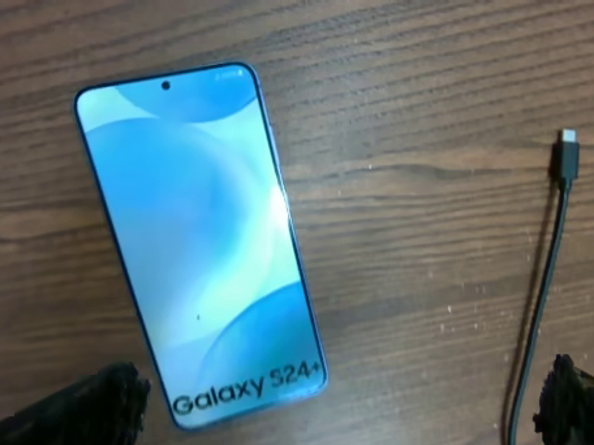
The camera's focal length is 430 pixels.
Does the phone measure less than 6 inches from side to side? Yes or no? yes
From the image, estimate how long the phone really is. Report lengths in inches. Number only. 6.1
